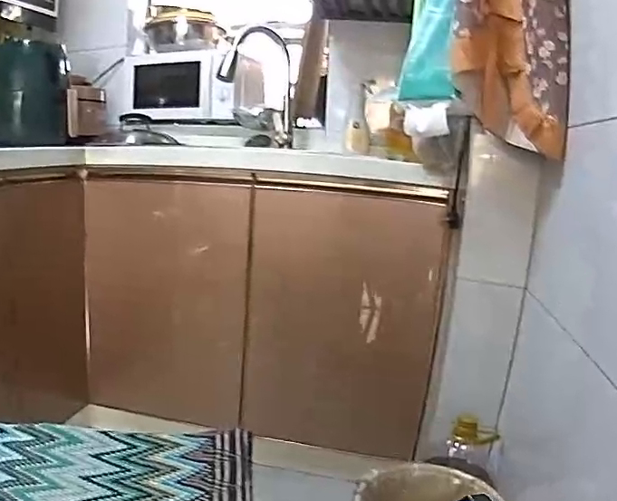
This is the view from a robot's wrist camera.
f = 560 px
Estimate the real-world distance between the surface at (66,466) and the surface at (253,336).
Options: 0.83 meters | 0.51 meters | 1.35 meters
0.83 meters
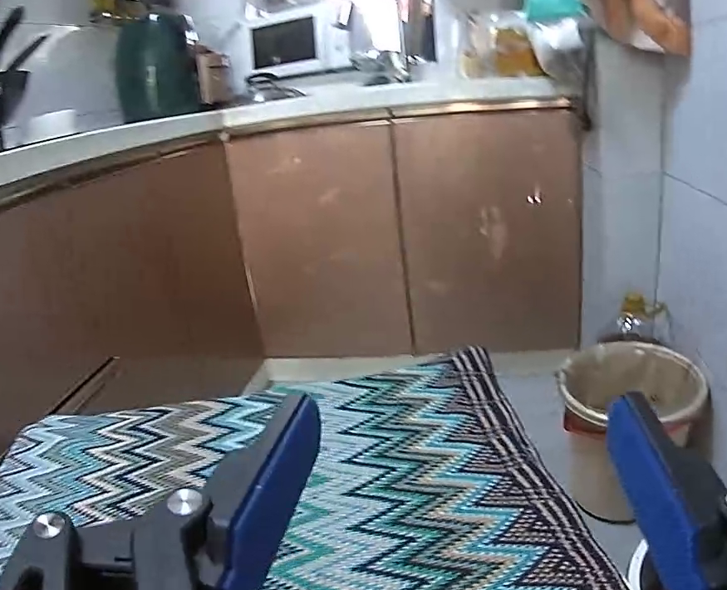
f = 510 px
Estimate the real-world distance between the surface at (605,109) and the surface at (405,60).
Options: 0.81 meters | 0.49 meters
0.81 meters
